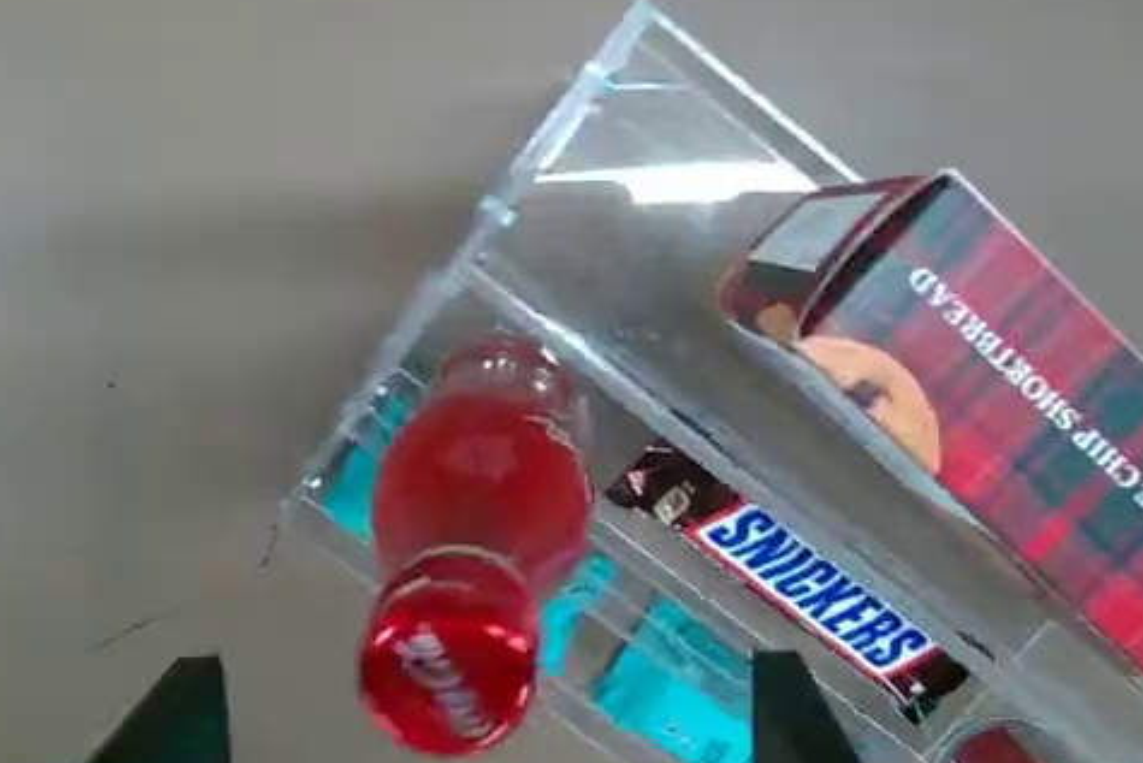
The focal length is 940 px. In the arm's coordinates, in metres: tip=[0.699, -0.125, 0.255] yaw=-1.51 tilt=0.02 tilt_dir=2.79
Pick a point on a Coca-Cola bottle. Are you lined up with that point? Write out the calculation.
Coca-Cola bottle: at (468, 528)
Where the gripper would land: (498, 660)
Gap right in the image ≈ -0.007 m
Gap up in the image ≈ 0.013 m
Image right, in the arm's axes = (cos(yaw), sin(yaw)) = (cos(-1.51), sin(-1.51)) = (0.061, -0.998)
Image up, in the arm's axes = (-sin(yaw), cos(yaw)) = (0.998, 0.061)
Move = gap right × image right + gap up × image up = -0.007 × (0.061, -0.998) + 0.013 × (0.998, 0.061) = (0.013, 0.008) m
Target = tip + move = (0.699, -0.125) + (0.013, 0.008) = (0.712, -0.117) m
Distance to move = √(0.013² + 0.008²) = 0.015 m
Lined up (within 0.02 m)? 0.015 < 0.02, so yes
